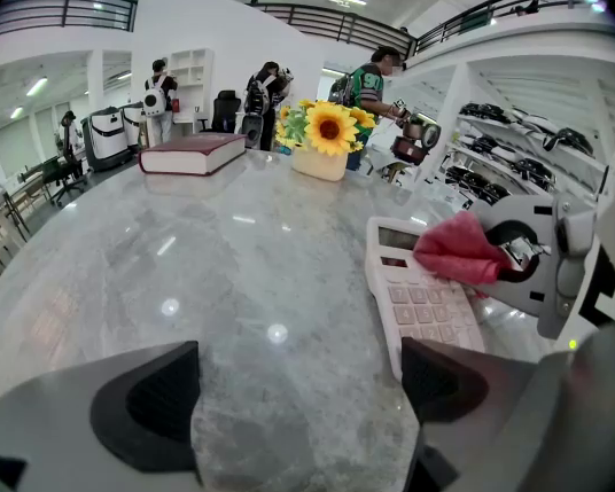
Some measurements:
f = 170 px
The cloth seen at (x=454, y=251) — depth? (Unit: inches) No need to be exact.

Roughly 5 inches.

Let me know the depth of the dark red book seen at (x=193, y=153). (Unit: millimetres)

Roughly 244 millimetres.

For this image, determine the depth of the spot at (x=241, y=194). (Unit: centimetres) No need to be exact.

Roughly 24 centimetres.

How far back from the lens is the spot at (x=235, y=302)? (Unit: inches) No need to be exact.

Roughly 5 inches.

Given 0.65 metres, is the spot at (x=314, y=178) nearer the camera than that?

Yes.

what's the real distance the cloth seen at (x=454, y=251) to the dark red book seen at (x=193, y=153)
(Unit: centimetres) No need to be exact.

Roughly 38 centimetres.

